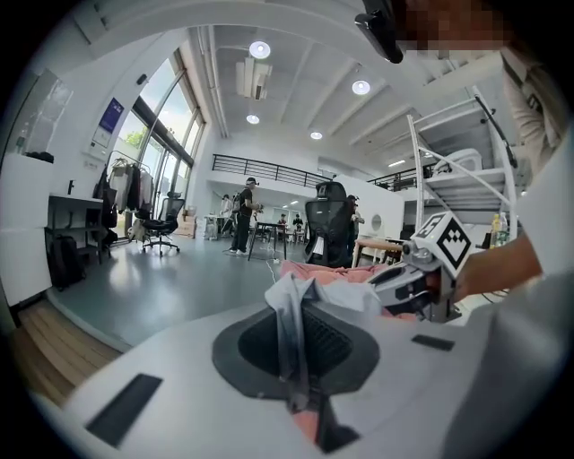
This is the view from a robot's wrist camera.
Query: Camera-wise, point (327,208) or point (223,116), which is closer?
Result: point (327,208)
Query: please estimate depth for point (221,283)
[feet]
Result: 5 feet
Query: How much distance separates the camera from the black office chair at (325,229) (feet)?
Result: 4 feet
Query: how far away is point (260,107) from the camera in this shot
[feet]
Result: 14 feet
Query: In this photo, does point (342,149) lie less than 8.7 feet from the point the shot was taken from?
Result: no
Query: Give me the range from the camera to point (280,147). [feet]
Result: 20 feet
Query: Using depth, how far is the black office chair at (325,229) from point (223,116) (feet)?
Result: 20 feet
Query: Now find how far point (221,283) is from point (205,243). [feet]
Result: 8 feet
